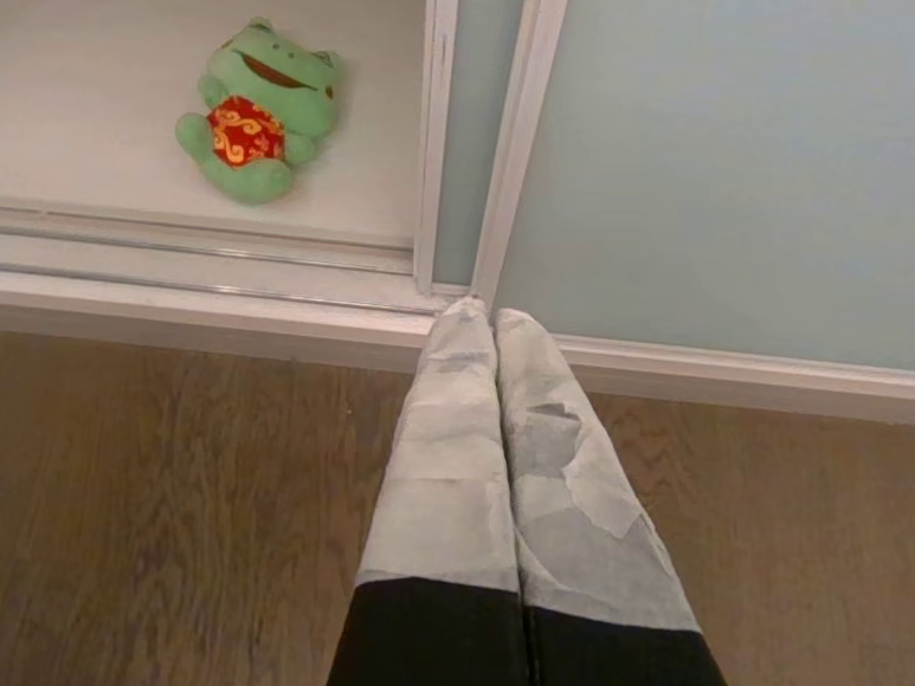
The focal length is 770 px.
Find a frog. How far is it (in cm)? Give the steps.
Position in the image: (268, 84)
Endpoints: (221, 191), (296, 43)
Span in pixels = √((296 - 221)² + (191 - 43)²) = 166 px
Actual span ≈ 16.2 cm
Depth = focal length · actual span / span in pixels = 770 · 16.2 / 166 = 75.1 cm
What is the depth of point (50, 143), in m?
0.761
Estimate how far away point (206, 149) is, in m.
0.695
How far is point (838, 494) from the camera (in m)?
0.732
